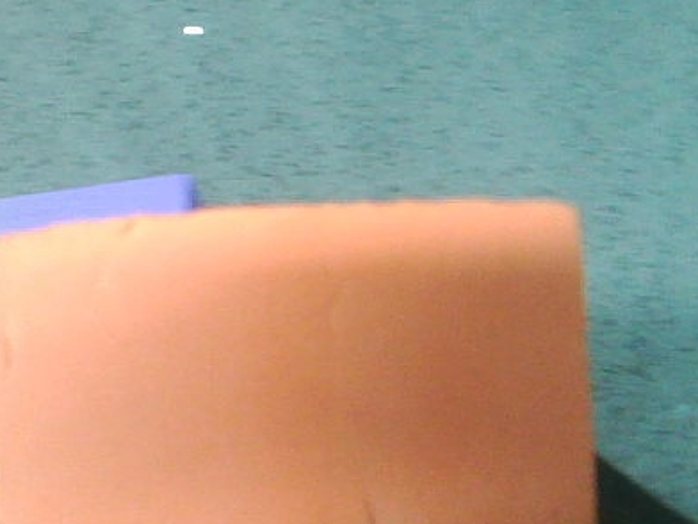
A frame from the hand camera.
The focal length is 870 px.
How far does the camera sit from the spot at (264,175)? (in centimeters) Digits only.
31.7
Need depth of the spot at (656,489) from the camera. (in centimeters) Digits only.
25.3
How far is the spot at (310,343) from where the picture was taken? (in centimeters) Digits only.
8.0
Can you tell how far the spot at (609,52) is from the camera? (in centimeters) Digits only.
32.1
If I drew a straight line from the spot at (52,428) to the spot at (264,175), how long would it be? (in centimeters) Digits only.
24.2
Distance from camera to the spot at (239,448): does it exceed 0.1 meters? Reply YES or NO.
NO
